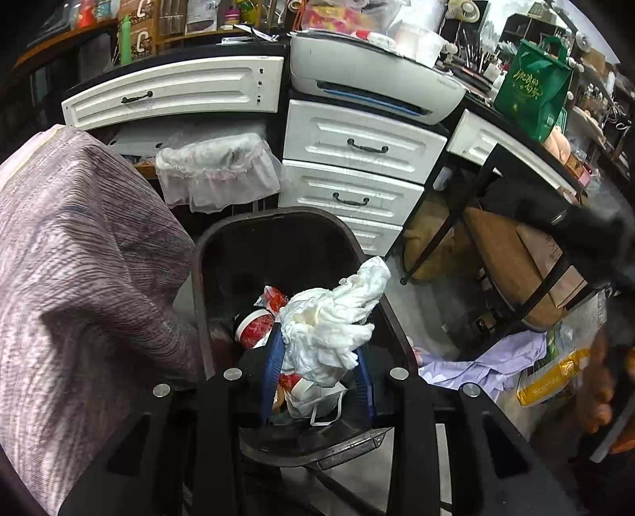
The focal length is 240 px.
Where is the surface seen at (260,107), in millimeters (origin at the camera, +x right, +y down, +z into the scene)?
(-136, -376, 477)

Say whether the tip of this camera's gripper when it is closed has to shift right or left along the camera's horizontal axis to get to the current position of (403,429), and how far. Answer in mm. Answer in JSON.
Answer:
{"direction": "right", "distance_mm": 24}

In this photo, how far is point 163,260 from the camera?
0.281 m

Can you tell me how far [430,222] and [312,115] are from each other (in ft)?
1.985

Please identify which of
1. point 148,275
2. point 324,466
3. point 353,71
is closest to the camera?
point 324,466

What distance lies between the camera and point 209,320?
0.236 m

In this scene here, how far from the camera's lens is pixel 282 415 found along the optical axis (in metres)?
0.324

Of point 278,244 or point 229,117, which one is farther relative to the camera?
point 229,117

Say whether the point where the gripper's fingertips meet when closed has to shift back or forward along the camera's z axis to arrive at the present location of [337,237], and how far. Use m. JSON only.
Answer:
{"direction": "forward", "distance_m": 0.205}

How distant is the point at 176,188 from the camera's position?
604 millimetres

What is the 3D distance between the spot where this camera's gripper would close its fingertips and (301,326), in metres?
0.022

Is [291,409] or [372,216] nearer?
[291,409]

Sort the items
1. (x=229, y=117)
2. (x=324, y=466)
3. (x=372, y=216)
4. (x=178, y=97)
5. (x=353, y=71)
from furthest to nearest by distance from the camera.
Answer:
(x=372, y=216) > (x=229, y=117) > (x=178, y=97) > (x=353, y=71) > (x=324, y=466)

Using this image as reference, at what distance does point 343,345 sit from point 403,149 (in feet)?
2.051

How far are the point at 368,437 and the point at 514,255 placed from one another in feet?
2.235

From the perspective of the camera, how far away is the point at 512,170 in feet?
1.313

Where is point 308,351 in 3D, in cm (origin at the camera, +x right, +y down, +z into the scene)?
(-0.5, 3.9, 10.9)

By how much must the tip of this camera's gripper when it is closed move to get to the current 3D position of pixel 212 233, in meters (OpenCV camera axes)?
(-0.133, -0.076, 0.154)

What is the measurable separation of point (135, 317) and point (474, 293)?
1232 mm

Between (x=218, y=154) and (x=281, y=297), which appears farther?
(x=218, y=154)

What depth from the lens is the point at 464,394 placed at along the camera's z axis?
6.1 cm

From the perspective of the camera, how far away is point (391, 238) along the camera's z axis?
849mm

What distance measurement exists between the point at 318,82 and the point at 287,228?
363 mm

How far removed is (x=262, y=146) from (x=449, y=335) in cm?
93.1

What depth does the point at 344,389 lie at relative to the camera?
0.358 m

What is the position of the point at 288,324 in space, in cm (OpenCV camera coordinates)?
(-1.4, 2.8, 11.3)

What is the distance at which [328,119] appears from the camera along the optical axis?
0.512 m
